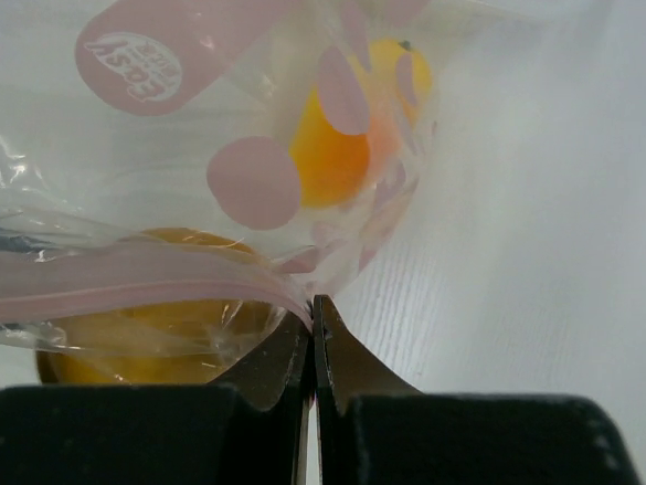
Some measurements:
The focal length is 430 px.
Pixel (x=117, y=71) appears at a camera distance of 12.2 in.
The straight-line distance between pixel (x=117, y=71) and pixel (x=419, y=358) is 12.0 in.
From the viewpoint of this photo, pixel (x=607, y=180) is 13.3 in away.
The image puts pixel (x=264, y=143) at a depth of 12.2 in.
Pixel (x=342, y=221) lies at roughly 12.3 in from the camera.
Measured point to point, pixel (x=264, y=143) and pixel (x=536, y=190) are 8.3 in apart.
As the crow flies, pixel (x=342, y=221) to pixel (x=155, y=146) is 5.8 in.
